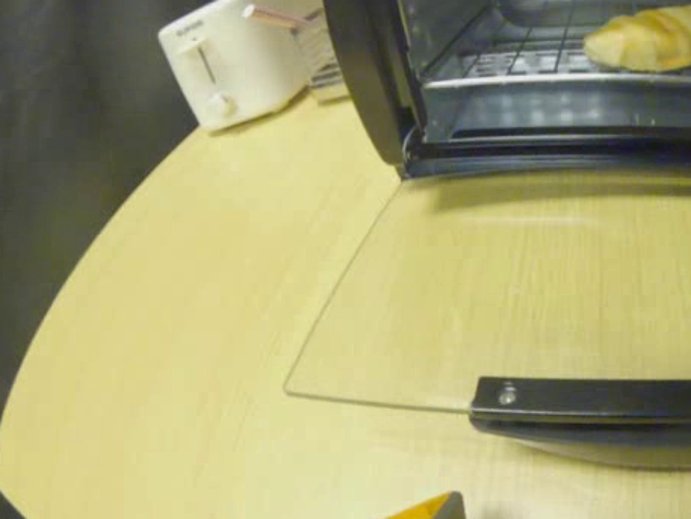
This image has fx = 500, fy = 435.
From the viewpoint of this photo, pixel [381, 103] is 25 cm away.
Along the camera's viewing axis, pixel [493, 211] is 27 cm out.
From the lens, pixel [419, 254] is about 26 cm away.
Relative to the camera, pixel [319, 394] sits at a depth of 22 cm.
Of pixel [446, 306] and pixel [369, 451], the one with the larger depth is pixel [446, 306].
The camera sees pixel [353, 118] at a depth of 43 cm.
